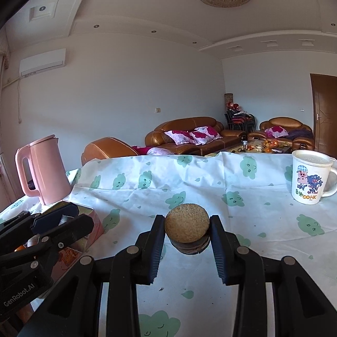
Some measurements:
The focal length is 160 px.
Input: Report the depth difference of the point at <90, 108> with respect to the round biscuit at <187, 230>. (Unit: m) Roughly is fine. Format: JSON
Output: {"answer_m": 2.1}
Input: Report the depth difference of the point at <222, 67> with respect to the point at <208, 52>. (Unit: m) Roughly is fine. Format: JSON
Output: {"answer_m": 0.5}
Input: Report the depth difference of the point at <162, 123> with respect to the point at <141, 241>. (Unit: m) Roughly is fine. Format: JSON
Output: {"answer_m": 3.0}
